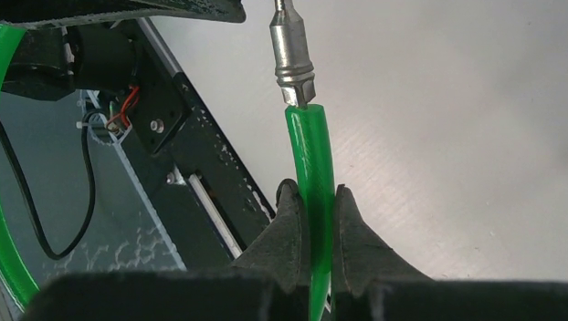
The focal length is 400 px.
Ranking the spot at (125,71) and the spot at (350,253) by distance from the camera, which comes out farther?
The spot at (125,71) is farther.
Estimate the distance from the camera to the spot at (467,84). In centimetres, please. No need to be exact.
I'd estimate 24 cm.
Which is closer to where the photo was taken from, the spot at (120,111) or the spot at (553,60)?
The spot at (553,60) is the nearer one.
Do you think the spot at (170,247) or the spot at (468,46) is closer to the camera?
I'd say the spot at (468,46).
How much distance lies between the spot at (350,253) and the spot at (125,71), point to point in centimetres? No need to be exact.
It comes to 38 cm.
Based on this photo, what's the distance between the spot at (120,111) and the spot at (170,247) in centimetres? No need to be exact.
My estimate is 15 cm.
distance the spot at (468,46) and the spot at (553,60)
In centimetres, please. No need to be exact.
5 cm or so.
